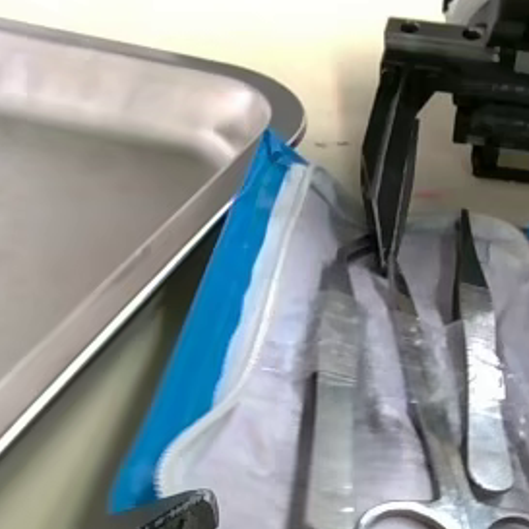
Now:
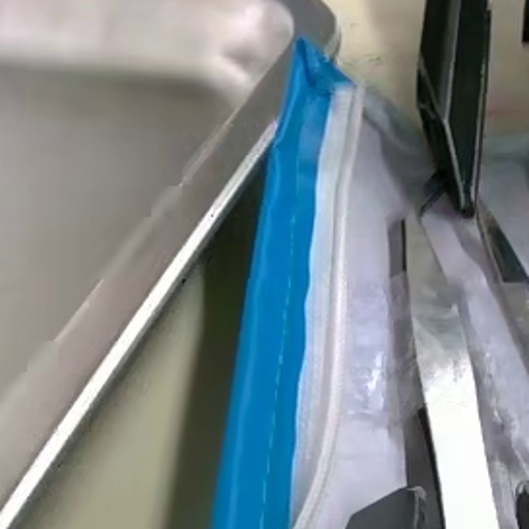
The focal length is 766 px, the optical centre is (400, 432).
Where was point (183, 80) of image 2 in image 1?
[180, 147]
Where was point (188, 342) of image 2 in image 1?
[149, 344]
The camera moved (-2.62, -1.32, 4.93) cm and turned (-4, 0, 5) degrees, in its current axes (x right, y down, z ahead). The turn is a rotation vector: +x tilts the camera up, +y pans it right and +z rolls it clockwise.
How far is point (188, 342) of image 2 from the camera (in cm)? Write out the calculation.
Match in image 1: (149, 344)
Lens distortion: small
Without the rotation = (149, 344) rotated by (4, 0, -5) degrees = (137, 312)
Disparity in x = 137 - 188 = -51 px
Pixels from centre = 137 - 400 = -263 px
Depth = (focal length · move right - pixels from centre · move ahead) / disparity = (766 · (-2.62) - (-263) · 4.93) / (-51) = (-2006.92 - (-1296.59)) / (-51) = -710.33 / (-51) = 13.9 cm
